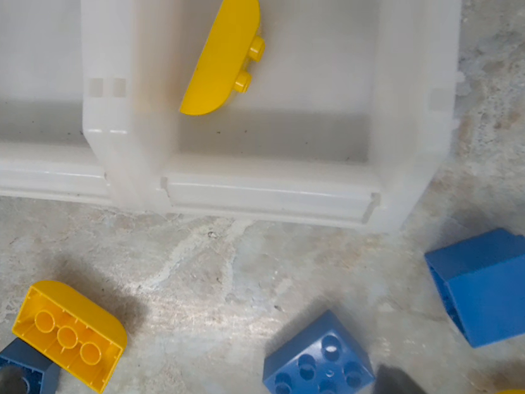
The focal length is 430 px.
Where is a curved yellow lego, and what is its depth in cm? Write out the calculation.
Pixel: (233, 42)
Edge pixels: (205, 41), (249, 59)
Apparent size = sqrt((249 - 205)**2 + (59 - 41)**2) = 48 px
Actual size ~ 2.1 cm
Distance from the camera = focal length * actual size / apparent size = 430 * 2.1 / 48 = 18.8 cm
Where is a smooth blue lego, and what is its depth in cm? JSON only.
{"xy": [503, 300], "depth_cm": 18.6}
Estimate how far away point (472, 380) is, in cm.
22.3
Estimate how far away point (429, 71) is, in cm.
13.8
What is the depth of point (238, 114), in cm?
22.8
